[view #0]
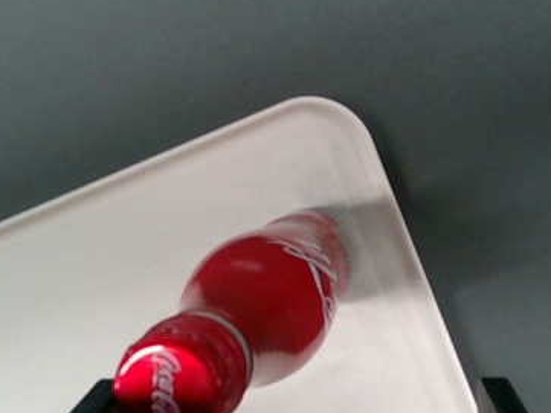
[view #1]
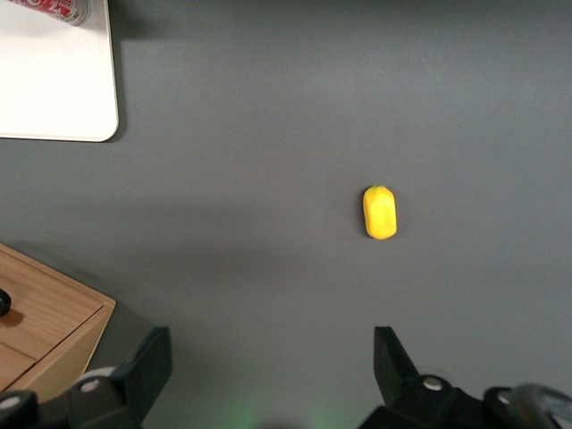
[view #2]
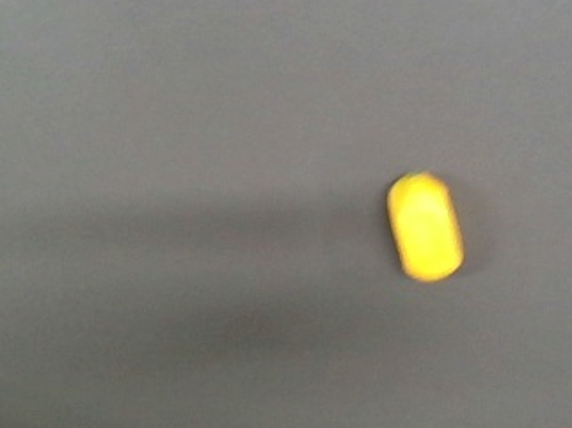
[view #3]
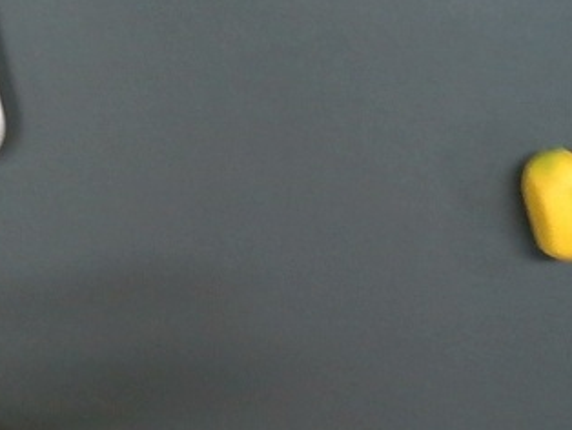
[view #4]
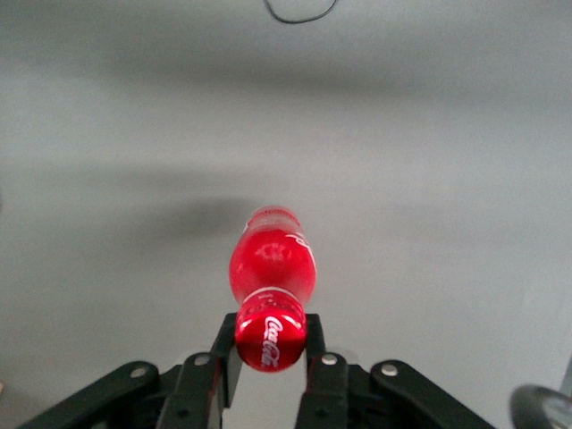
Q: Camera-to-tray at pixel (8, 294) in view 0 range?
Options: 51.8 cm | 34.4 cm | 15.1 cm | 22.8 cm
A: 34.4 cm
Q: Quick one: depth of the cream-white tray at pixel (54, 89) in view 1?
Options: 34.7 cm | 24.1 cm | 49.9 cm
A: 49.9 cm
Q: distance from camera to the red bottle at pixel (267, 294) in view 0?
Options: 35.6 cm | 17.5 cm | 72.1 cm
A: 17.5 cm
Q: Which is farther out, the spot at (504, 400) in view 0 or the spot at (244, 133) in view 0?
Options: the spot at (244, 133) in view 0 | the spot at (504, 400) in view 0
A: the spot at (244, 133) in view 0
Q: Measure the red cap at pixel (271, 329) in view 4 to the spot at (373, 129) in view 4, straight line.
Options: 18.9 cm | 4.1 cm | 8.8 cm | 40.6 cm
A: 40.6 cm
